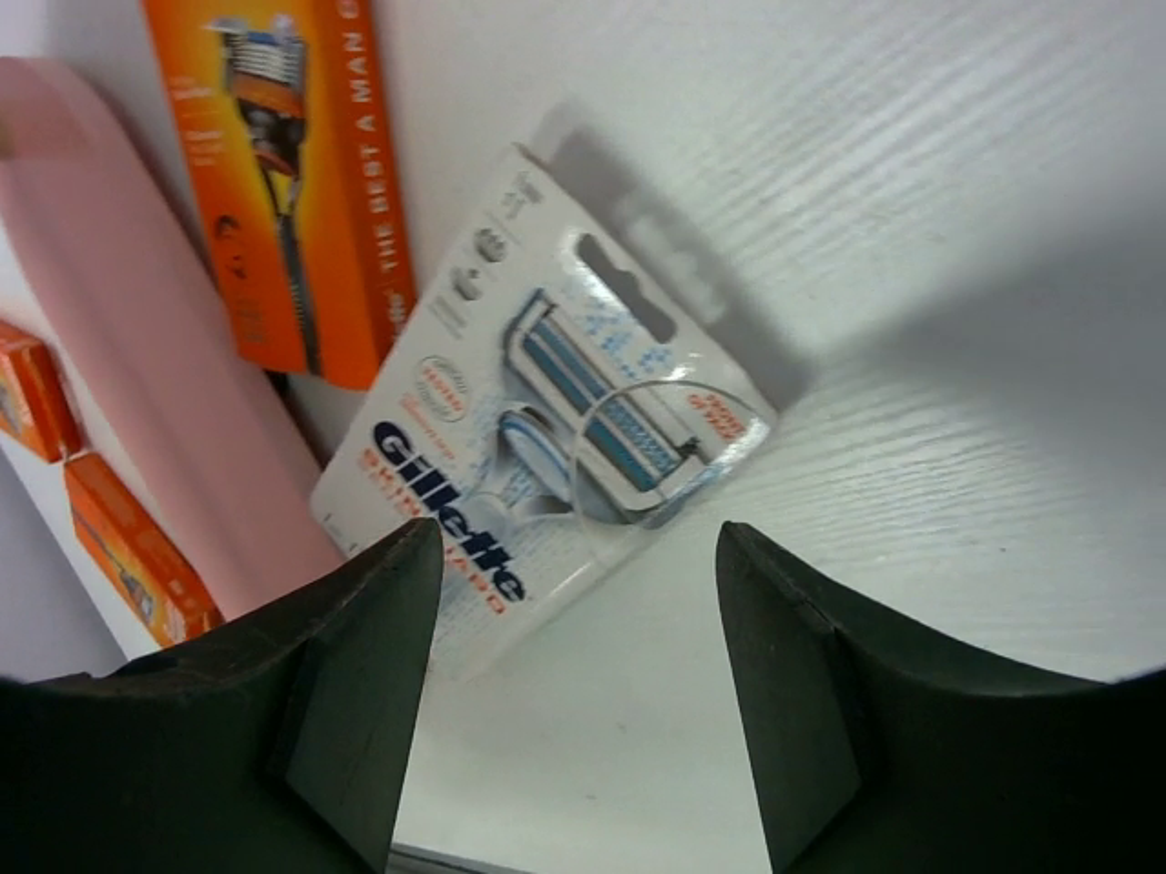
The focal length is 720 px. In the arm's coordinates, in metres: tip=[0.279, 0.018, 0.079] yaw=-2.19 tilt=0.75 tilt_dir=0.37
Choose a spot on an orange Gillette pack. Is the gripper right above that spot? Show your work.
Orange Gillette pack: at (274, 81)
Where the gripper would land: (704, 425)
Offset right in the image ≈ -0.161 m
Offset up in the image ≈ 0.079 m
Image right, in the arm's axes = (cos(yaw), sin(yaw)) = (cos(-2.19), sin(-2.19)) = (-0.580, -0.814)
Image up, in the arm's axes = (-sin(yaw), cos(yaw)) = (0.814, -0.580)
Move = offset right × image right + offset up × image up = -0.161 × (-0.580, -0.814) + 0.079 × (0.814, -0.580) = (0.158, 0.085) m
Goal = tip + move = (0.279, 0.018) + (0.158, 0.085) = (0.437, 0.103) m
Distance to move = √(0.158² + 0.085²) = 0.179 m
Lined up (within 0.02 m)? 0.179 ≥ 0.02, so no
